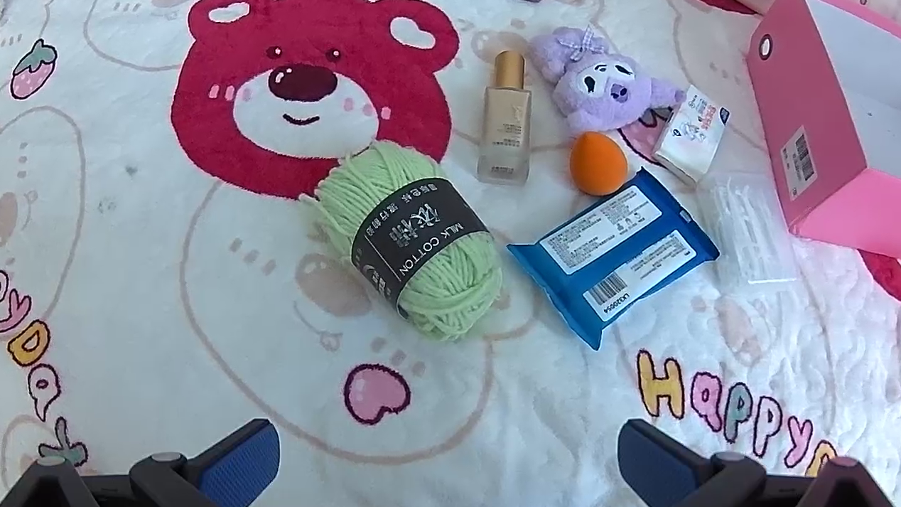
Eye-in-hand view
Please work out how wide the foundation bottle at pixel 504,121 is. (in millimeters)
32 mm

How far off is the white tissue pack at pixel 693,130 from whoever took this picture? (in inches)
14.4 in

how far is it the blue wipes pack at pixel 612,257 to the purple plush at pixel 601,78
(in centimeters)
13.9 cm

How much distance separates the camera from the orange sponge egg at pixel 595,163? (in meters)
0.339 m

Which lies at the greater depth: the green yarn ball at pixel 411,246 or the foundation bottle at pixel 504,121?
The foundation bottle

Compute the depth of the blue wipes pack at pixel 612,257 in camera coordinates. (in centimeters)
32.9 cm

